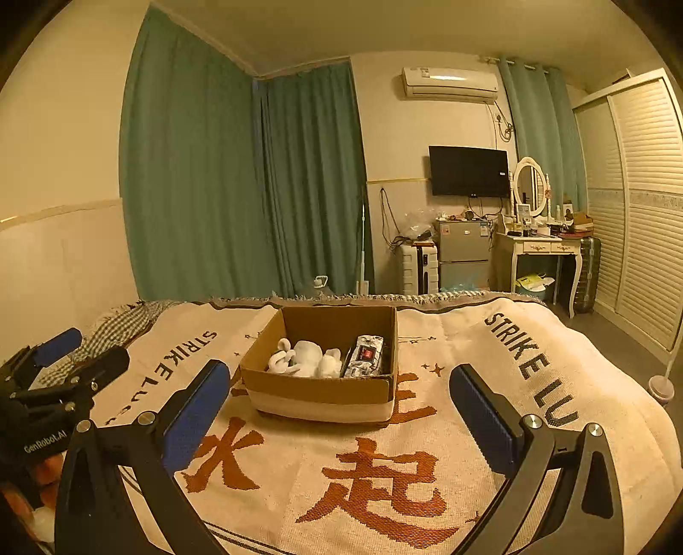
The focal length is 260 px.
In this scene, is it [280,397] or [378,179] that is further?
[378,179]

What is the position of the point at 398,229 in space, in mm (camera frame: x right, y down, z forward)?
(477, -477, 2127)

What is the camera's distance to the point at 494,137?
5.632 feet

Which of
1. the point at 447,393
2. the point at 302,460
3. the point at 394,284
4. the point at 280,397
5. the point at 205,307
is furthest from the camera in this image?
the point at 394,284

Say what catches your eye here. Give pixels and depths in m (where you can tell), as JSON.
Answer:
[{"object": "dressing table", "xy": [543, 252], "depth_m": 1.529}, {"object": "printed packet", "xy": [366, 356], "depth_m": 0.360}, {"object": "blanket", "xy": [383, 481], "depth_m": 0.240}, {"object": "wardrobe", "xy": [639, 205]}, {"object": "small fridge", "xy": [463, 252], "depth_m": 1.744}, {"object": "open cardboard box", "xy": [317, 387], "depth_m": 0.310}]

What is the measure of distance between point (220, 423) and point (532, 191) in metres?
2.514

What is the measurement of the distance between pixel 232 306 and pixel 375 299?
0.442m

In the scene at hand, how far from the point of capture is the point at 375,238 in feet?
7.203

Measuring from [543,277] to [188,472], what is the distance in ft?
8.069

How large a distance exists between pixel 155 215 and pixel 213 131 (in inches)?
31.40

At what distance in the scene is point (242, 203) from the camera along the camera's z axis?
183.0 cm

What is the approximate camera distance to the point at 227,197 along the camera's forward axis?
1.625 metres

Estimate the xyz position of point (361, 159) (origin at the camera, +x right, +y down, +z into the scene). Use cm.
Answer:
(17.4, -107.6, 204.1)

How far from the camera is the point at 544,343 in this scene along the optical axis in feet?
1.010

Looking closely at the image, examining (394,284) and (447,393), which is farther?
(394,284)

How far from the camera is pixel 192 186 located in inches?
49.97

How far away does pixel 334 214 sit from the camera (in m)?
2.208

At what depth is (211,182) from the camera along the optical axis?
145.0 centimetres
